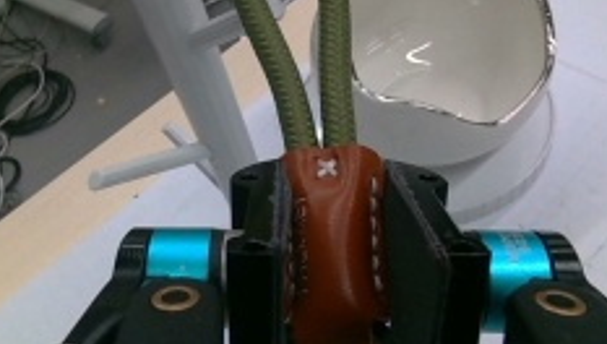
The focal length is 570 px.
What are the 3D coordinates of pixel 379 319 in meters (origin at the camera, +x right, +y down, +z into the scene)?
(0.012, 0.024, 0.092)

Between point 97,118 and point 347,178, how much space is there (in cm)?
139.3

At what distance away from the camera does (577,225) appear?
1.072 ft

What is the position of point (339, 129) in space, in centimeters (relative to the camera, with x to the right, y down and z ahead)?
(0.6, -0.8, 10.3)

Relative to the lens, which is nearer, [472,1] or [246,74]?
[472,1]

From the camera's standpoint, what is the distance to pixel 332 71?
0.350 ft

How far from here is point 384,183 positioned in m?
0.099

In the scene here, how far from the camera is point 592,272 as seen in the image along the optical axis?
31.0 cm

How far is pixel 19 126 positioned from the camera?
1.389 metres

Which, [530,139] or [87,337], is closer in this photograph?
[87,337]

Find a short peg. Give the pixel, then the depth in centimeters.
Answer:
(144, 168), 19.8 centimeters

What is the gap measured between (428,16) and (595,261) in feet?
0.565

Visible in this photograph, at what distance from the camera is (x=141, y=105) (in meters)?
1.384

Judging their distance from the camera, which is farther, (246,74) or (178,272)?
(246,74)

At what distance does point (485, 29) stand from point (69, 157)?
3.873ft

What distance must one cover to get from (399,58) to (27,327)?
28.8cm

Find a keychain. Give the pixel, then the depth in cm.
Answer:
[332, 248], 9.2 cm

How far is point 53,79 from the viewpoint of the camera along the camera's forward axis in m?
1.481

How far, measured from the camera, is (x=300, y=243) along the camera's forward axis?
0.308ft
